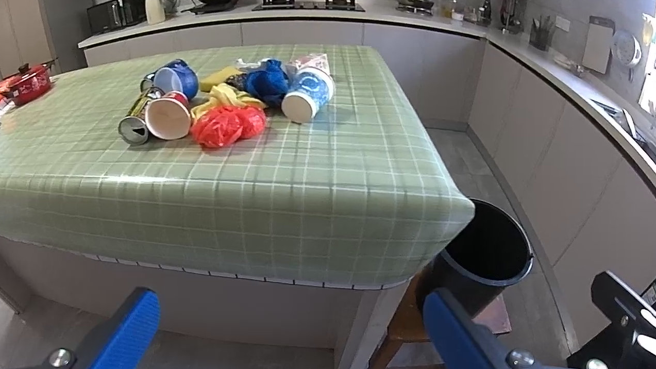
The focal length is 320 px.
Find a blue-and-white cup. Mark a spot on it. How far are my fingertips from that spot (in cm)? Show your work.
Where the fingertips would meet: pixel (287, 283), depth ≈ 13.1 cm
Blue-and-white cup: pixel (309, 95), depth ≈ 38.9 cm
Ahead = object depth − fingertip depth = 38.9 − 13.1 = 25.8 cm
Right of the fingertips ≈ 2.8 cm
Down from the fingertips ≈ -17.1 cm
Straight-line distance = √(ahead² + right² + down²) = √(25.8² + 2.8² + (-17.1)²) = 31.1 cm
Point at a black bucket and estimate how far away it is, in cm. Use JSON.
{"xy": [488, 251], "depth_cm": 60.5}
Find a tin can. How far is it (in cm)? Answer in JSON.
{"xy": [134, 125], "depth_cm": 39.0}
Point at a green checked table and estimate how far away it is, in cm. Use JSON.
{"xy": [246, 189], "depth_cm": 31.7}
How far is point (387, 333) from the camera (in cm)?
57.4
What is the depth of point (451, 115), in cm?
204.4
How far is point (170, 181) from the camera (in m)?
0.331
